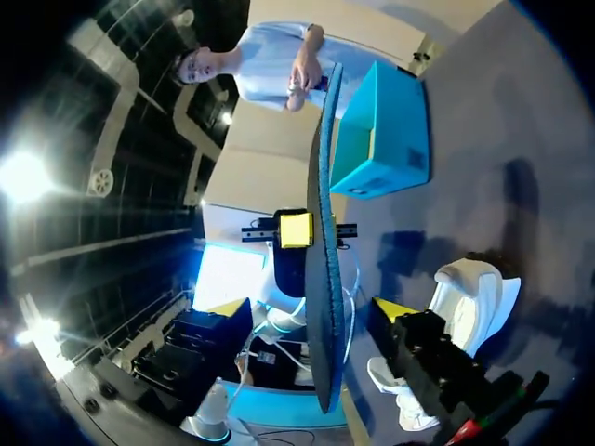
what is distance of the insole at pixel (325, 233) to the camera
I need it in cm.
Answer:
The depth is 9.2 centimeters.
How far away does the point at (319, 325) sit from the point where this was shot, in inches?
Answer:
I'd estimate 3.9 inches.
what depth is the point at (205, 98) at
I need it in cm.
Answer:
Close to 358.0 centimeters.
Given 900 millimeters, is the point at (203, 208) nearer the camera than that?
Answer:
No.
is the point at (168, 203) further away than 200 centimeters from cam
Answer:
Yes.
